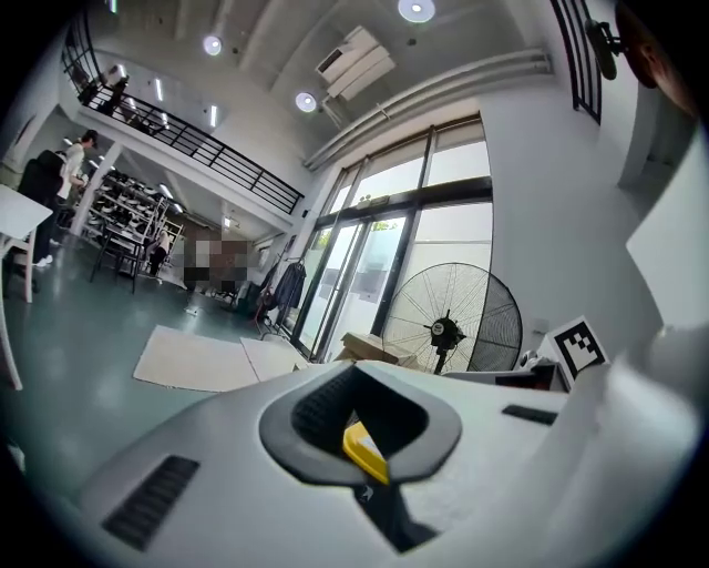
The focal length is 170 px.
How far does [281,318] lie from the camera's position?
11.479 feet

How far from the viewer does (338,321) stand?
230.6 centimetres

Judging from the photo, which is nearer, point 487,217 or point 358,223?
point 487,217

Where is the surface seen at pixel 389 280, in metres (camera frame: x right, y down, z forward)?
(0.425, -0.009, 1.929)

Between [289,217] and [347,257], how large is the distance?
2773 mm

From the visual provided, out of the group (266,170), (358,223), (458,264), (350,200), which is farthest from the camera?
(266,170)

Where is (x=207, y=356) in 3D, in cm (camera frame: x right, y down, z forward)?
(-147.4, 77.0, 129.6)

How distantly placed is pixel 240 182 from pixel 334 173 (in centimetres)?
248.9

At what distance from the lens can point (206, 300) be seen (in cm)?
302.3

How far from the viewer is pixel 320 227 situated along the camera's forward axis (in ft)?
12.253

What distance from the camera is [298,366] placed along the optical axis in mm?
1113

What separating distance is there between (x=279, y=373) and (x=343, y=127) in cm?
542.4

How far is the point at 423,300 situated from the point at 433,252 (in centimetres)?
93.5

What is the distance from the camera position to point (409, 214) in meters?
2.047

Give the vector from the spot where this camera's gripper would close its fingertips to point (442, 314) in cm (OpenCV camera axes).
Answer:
(51.9, 14.5, 79.8)

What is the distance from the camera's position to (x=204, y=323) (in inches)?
76.84

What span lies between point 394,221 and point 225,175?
4301mm

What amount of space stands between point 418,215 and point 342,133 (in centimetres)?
322.3

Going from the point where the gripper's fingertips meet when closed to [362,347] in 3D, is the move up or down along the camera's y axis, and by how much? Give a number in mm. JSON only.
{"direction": "down", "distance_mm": 457}

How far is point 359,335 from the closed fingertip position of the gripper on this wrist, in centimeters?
132.2

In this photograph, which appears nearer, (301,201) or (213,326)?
(213,326)

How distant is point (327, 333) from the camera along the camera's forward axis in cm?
229.3

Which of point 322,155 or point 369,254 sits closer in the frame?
point 369,254

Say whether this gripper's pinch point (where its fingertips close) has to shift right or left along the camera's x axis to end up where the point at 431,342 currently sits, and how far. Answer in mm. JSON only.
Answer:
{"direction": "right", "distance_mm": 442}

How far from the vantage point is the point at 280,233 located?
192.55 inches

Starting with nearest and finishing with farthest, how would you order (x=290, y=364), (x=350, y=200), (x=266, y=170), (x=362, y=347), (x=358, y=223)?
1. (x=362, y=347)
2. (x=290, y=364)
3. (x=358, y=223)
4. (x=350, y=200)
5. (x=266, y=170)

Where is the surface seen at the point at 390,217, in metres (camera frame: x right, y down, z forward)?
(0.543, -0.913, 2.312)
